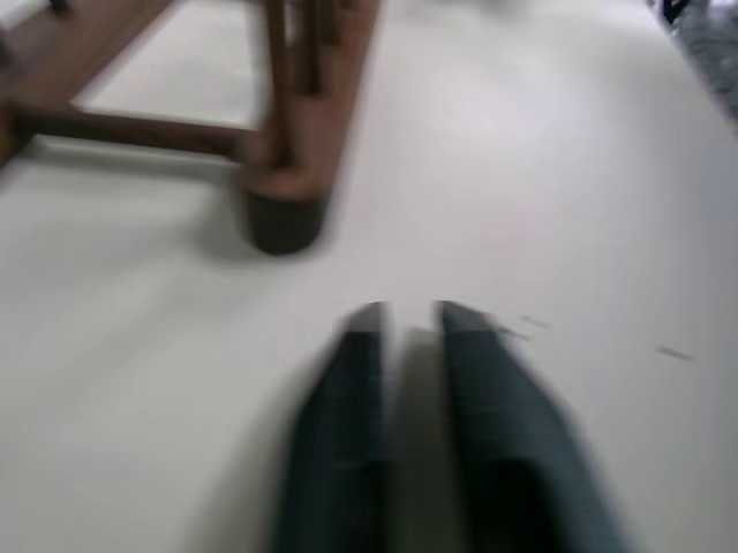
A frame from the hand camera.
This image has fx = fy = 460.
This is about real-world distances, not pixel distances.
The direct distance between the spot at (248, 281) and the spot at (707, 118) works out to 7.5 inches.
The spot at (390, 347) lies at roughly 3.7 inches from the camera.
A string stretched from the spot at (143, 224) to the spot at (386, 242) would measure 2.4 inches.
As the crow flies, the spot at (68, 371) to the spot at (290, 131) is 2.6 inches.
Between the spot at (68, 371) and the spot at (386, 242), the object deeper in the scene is the spot at (386, 242).
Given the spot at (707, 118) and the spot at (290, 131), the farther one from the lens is the spot at (707, 118).
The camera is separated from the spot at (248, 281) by 4.2 inches.
